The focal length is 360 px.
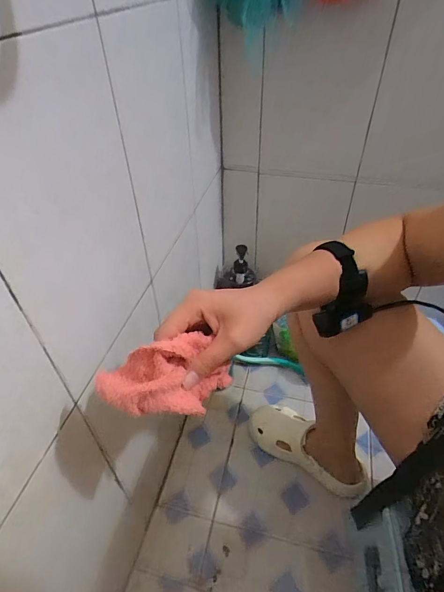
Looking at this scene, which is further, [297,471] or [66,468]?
[297,471]

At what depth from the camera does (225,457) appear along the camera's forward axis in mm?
798

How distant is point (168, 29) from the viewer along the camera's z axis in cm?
49.9

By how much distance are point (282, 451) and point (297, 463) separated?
0.041 m

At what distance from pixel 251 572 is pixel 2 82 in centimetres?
79.4

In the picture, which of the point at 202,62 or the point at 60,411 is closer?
the point at 60,411

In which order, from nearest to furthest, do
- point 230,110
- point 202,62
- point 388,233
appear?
point 388,233 < point 202,62 < point 230,110

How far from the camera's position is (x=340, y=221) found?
0.863m

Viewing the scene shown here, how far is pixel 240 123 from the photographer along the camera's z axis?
906 mm

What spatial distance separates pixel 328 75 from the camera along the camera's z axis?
708mm

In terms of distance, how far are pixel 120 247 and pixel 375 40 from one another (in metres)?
0.627

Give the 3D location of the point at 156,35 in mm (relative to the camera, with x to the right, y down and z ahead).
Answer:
(-90, -358, 496)

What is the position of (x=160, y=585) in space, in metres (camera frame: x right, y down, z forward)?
(-0.107, 0.502, 0.626)

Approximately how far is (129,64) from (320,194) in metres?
0.471

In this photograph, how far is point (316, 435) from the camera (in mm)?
717

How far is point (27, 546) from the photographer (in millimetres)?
331

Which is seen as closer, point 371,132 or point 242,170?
point 371,132

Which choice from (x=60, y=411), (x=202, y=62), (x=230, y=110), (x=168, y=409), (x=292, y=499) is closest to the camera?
(x=168, y=409)

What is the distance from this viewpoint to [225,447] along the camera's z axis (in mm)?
814

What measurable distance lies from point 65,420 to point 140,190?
533mm

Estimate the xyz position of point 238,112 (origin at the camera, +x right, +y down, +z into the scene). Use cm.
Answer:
(4.0, -44.1, 86.8)

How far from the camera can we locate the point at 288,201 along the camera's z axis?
84.1 cm

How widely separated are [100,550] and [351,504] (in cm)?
48.1
